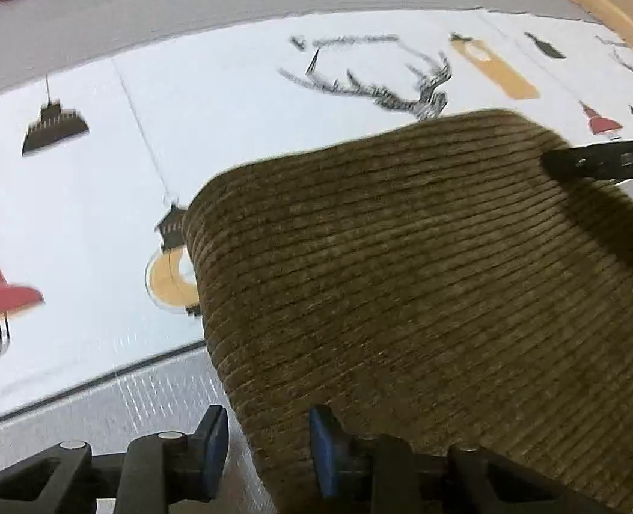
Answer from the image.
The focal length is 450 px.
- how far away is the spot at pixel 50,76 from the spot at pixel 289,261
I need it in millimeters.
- My estimate is 372 mm.
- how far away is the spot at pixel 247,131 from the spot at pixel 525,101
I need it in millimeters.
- My estimate is 305 mm.
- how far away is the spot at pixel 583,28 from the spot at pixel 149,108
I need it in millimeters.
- My estimate is 768 mm.
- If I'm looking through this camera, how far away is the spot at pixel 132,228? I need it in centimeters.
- 28 cm.
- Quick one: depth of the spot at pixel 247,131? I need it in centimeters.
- It's 34 cm away.
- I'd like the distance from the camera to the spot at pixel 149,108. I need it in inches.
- It's 14 in away.
